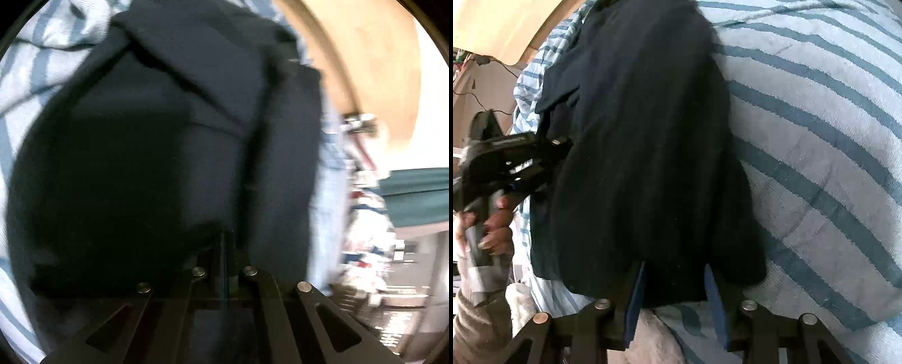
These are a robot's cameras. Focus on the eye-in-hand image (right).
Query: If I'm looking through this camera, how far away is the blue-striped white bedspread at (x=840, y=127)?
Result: Depth: 9 centimetres.
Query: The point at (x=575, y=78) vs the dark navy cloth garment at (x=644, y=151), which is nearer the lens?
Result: The dark navy cloth garment at (x=644, y=151) is closest.
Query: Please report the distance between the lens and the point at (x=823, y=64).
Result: Close to 10 centimetres.
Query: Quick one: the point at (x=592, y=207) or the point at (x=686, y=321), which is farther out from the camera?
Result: The point at (x=592, y=207) is further away.
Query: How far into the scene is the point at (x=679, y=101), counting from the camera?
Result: Somewhere near 13 centimetres.
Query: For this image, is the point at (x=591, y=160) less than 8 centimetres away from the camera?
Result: No.
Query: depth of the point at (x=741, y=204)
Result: About 11 centimetres.
